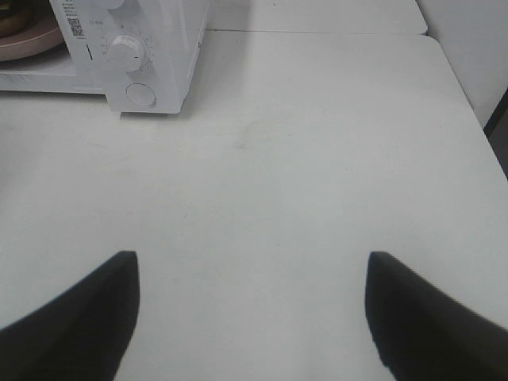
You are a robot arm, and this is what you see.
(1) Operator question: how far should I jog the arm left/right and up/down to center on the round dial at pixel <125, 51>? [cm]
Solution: Needs 13.4 cm to the left and 4.3 cm up to point at the round dial at pixel <125, 51>.
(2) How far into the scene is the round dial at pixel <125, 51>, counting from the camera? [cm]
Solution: Around 43.9 cm.
